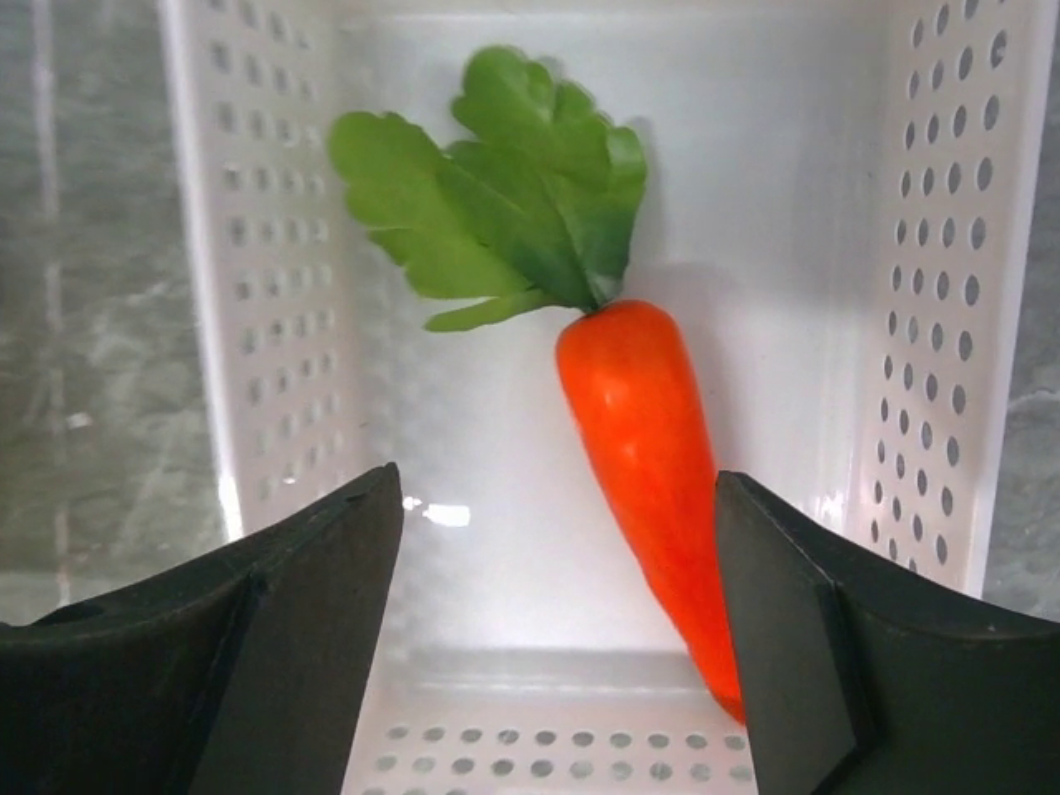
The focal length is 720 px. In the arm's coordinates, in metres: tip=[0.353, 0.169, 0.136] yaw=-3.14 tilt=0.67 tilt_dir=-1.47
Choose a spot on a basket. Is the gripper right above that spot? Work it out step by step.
Basket: at (833, 116)
Where the gripper would land: (589, 400)
Gap right in the picture ≈ 0.081 m
Gap up in the picture ≈ 0.092 m
Picture right, in the arm's axes = (cos(yaw), sin(yaw)) = (cos(-3.14), sin(-3.14)) = (-1.000, -0.002)
Picture up, in the arm's axes = (-sin(yaw), cos(yaw)) = (0.002, -1.000)
Move = gap right * picture right + gap up * picture up = 0.081 * (-1.000, -0.002) + 0.092 * (0.002, -1.000) = (-0.081, -0.092) m
Target = tip + move = (0.353, 0.169) + (-0.081, -0.092) = (0.272, 0.077) m
Length of the move = sqrt((-0.081)^2 + (-0.092)^2) = 0.123 m
Lined up (within 0.02 m)? 0.123 >= 0.02, so no
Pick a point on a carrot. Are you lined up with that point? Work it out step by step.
Carrot: at (623, 360)
Where the gripper would land: (589, 400)
Gap right in the picture ≈ 0.011 m
Gap up in the picture ≈ 0.013 m
Picture right, in the arm's axes = (cos(yaw), sin(yaw)) = (cos(-3.14), sin(-3.14)) = (-1.000, -0.002)
Picture up, in the arm's axes = (-sin(yaw), cos(yaw)) = (0.002, -1.000)
Move = gap right * picture right + gap up * picture up = 0.011 * (-1.000, -0.002) + 0.013 * (0.002, -1.000) = (-0.011, -0.013) m
Target = tip + move = (0.353, 0.169) + (-0.011, -0.013) = (0.342, 0.156) m
Length of the move = sqrt((-0.011)^2 + (-0.013)^2) = 0.017 m
Lined up (within 0.02 m)? 0.017 < 0.02, so yes
